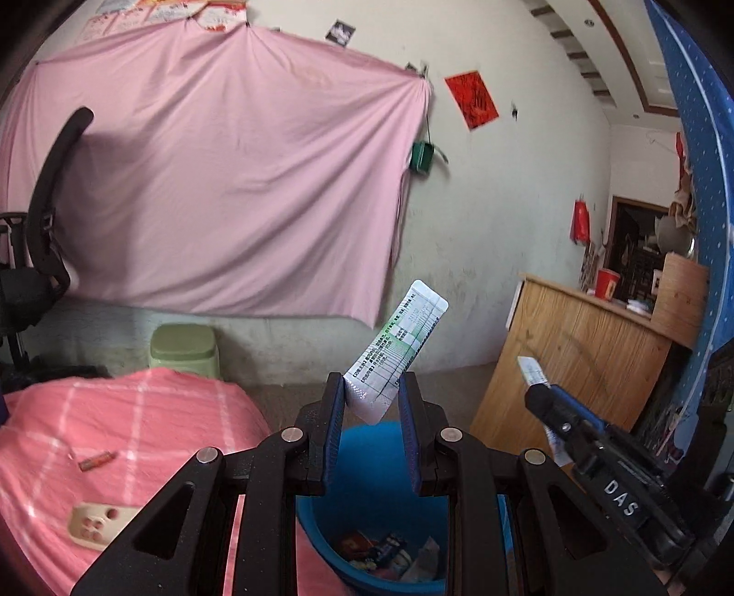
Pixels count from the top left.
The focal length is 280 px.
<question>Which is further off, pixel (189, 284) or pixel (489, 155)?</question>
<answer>pixel (489, 155)</answer>
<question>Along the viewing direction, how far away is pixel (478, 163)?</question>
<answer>approx. 1.296 metres</answer>
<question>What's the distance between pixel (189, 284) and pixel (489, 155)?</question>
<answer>approx. 1.595 metres</answer>
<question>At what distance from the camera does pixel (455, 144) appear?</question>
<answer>approx. 1.192 metres</answer>
